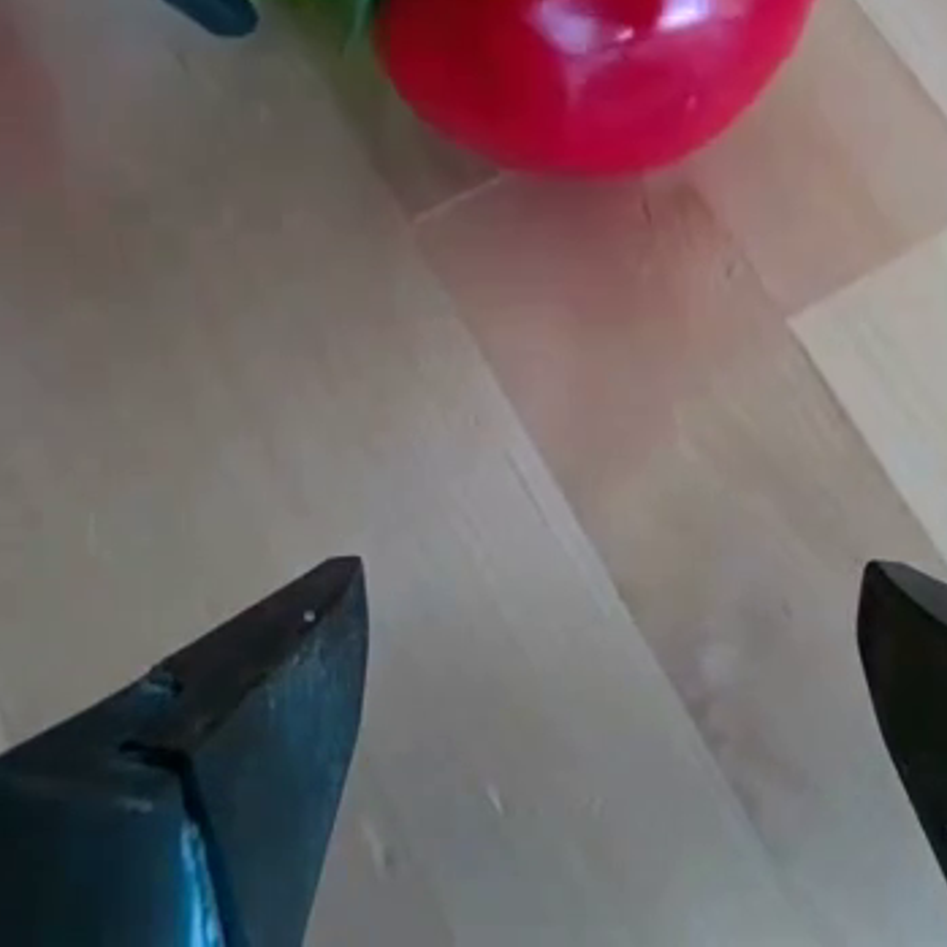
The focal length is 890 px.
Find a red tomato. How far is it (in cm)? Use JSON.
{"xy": [582, 69], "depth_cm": 12.4}
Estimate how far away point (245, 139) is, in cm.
16.0
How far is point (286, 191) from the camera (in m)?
0.157
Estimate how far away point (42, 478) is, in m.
0.144
